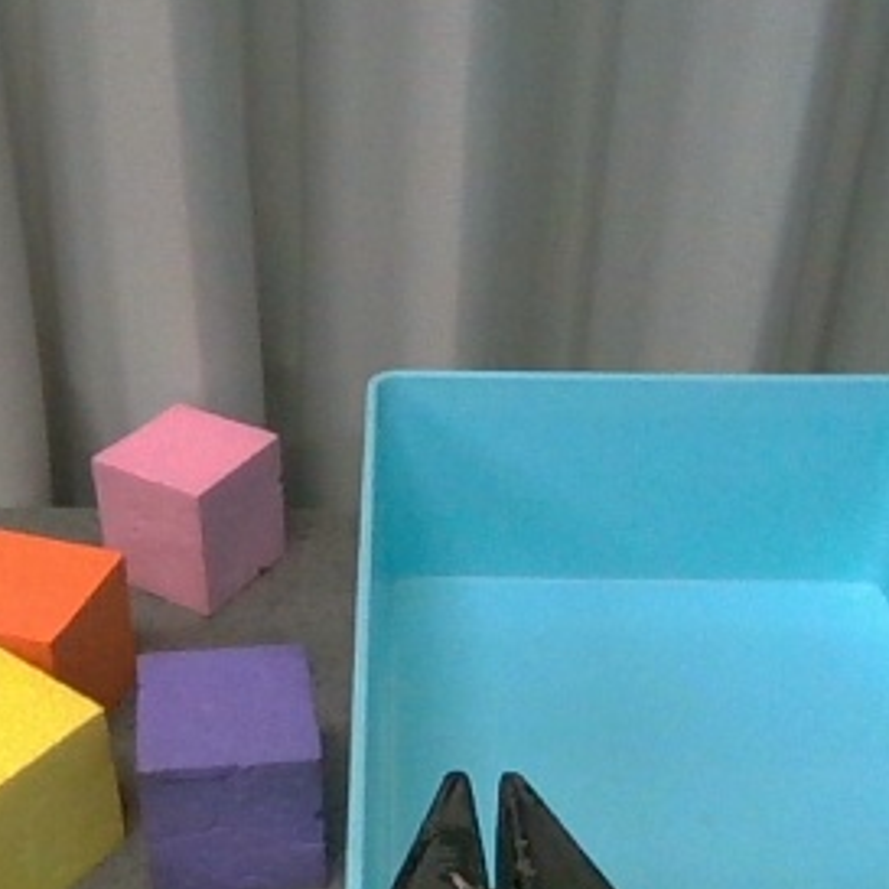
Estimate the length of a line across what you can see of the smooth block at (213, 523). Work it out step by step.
Actual size ≈ 8.3 cm
Edges: (147, 424), (250, 579)
Apparent size = √((250 − 147)² + (579 − 424)²) = 186 px
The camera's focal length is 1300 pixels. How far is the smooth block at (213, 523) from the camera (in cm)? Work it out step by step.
Depth = focal length × actual size ÷ apparent size = 1300 × 8.3 ÷ 186 = 58.0 cm
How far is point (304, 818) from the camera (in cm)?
41.3
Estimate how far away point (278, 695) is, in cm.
42.0
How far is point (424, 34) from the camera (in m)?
0.551
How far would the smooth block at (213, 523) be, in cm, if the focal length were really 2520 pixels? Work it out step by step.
Depth = focal length × actual size ÷ apparent size = 2520 × 8.3 ÷ 186 = 112.5 cm
